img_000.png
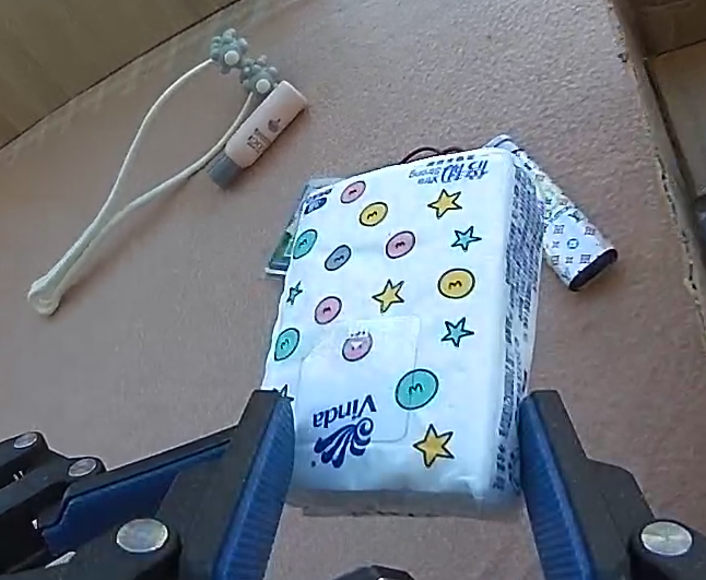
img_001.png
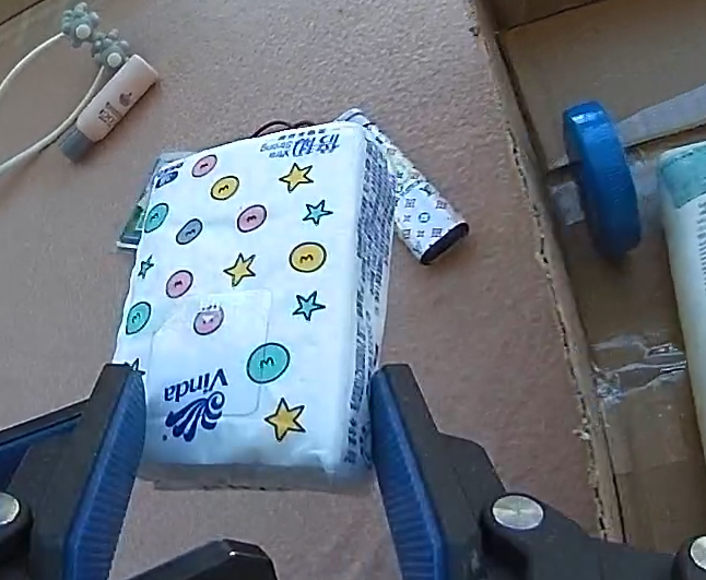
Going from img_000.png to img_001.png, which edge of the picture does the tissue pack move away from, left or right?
right

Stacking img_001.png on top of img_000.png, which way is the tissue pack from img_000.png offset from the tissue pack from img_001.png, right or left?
right

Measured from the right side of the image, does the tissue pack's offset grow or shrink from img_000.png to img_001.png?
grow

